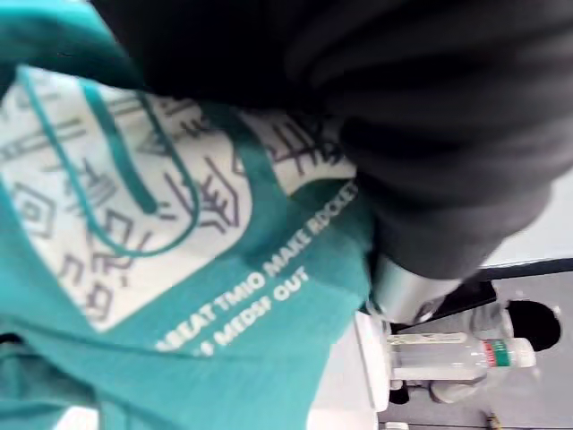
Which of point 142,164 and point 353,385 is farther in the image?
point 353,385

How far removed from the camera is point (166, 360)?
0.062m

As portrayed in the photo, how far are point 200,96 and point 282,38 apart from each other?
0.026m

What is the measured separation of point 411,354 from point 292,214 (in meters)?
0.414

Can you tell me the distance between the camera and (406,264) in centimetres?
7.5

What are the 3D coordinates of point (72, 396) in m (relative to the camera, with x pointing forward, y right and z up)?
(0.076, -0.063, -0.049)

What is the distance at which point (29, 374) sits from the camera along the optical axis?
2.86 inches

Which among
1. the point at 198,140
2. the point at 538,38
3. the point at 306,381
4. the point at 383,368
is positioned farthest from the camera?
the point at 383,368

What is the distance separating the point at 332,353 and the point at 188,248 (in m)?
0.329

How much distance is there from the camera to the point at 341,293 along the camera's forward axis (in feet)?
0.253

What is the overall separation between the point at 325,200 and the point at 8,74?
97 mm

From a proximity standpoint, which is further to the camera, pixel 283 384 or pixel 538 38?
pixel 283 384

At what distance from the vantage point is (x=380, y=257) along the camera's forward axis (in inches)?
3.15

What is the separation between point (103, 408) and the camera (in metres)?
0.062

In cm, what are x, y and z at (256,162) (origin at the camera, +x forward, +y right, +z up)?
(6.4, -0.9, 1.4)

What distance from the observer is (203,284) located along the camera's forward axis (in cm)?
6.2

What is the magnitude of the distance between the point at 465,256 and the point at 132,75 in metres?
0.104

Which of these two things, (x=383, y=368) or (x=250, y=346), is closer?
(x=250, y=346)

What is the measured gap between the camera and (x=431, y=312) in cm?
9.4

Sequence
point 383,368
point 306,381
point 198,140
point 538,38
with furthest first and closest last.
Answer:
point 383,368 → point 306,381 → point 198,140 → point 538,38

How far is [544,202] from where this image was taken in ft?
0.185

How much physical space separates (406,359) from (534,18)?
0.440m

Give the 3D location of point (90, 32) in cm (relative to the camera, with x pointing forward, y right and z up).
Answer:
(7.7, -5.8, 5.4)
